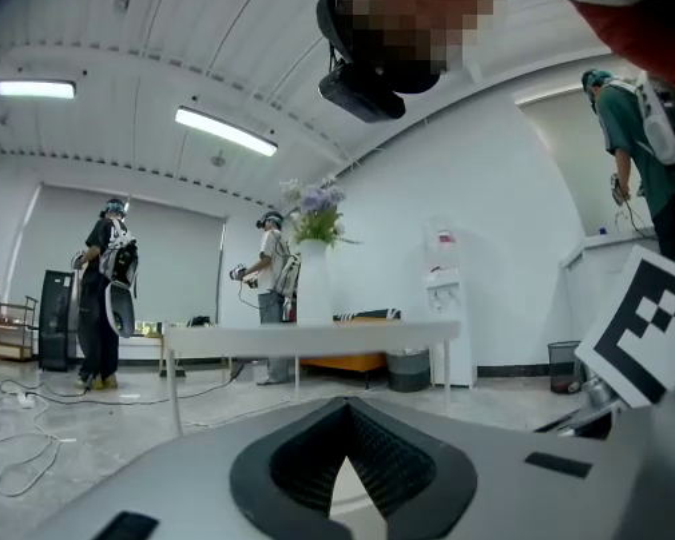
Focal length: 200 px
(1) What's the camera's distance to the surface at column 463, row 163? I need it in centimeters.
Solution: 167.0 cm
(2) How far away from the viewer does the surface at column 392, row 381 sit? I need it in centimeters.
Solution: 128.2 cm
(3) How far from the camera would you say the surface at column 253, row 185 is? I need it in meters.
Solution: 3.174 m
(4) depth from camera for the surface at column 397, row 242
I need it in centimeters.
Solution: 206.5 cm
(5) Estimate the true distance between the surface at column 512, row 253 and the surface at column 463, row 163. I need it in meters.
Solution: 0.987 m
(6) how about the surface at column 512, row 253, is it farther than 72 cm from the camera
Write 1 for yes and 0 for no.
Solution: 1
